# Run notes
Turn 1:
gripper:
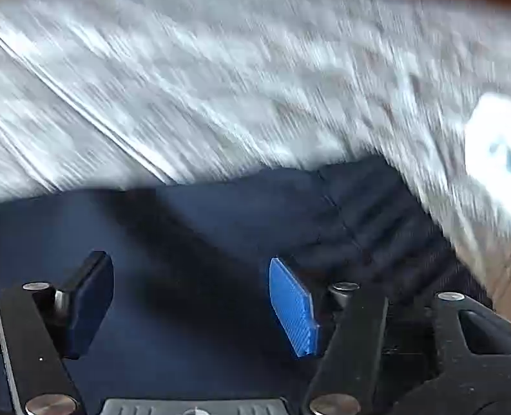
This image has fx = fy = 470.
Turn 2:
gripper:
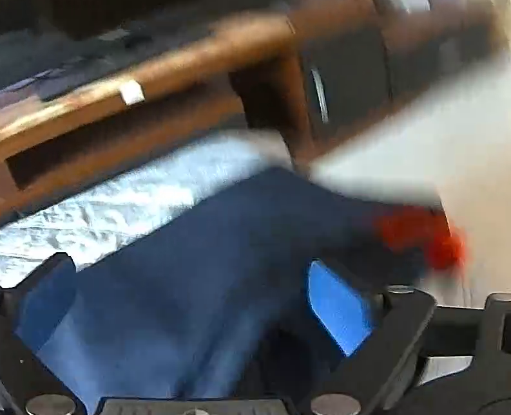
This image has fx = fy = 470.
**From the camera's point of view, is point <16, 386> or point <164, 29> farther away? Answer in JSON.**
{"result": "point <164, 29>"}

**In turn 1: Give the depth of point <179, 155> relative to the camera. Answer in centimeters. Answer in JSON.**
{"result_cm": 26.3}

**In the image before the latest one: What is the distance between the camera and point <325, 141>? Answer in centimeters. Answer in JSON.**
{"result_cm": 27.8}

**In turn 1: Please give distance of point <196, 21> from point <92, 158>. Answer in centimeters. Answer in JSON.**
{"result_cm": 17.8}

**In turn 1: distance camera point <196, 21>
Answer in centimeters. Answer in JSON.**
{"result_cm": 37.2}

